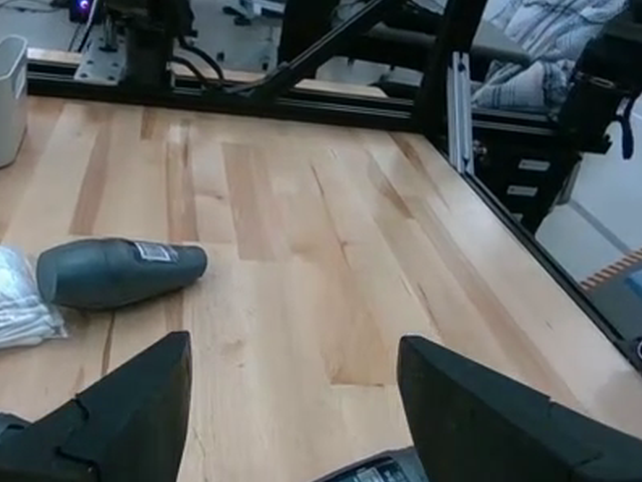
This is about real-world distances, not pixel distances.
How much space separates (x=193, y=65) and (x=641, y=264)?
241.4 centimetres

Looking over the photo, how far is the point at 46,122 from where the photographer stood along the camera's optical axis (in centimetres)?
51.9

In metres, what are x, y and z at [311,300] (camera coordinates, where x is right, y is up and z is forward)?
(-0.008, -0.042, 0.376)

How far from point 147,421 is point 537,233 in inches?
34.06

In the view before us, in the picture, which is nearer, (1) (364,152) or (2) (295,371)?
(2) (295,371)

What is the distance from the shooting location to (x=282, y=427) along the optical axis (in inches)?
10.91

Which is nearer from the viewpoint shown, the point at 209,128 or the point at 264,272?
the point at 264,272

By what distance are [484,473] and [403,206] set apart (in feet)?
1.523

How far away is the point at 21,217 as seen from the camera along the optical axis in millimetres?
377

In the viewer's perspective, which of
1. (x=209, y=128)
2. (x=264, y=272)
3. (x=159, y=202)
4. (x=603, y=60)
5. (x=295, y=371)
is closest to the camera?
(x=295, y=371)

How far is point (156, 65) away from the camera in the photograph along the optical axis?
1.967 feet

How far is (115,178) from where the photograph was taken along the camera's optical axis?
0.457 meters

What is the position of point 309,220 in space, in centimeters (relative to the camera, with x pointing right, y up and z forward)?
(-1.2, 1.8, 46.9)

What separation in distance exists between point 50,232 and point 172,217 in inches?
3.80

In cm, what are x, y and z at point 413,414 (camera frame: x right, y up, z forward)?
(1.7, -3.3, 10.1)

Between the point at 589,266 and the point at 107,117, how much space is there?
2309 millimetres

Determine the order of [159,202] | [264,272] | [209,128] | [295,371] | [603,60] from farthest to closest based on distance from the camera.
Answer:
[603,60] > [209,128] > [159,202] > [264,272] > [295,371]

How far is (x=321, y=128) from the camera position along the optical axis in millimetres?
660

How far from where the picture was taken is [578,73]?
76.6 cm

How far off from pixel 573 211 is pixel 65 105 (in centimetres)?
275.9

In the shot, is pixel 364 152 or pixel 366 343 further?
pixel 364 152

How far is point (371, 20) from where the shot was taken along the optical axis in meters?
0.623

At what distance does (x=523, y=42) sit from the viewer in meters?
1.596
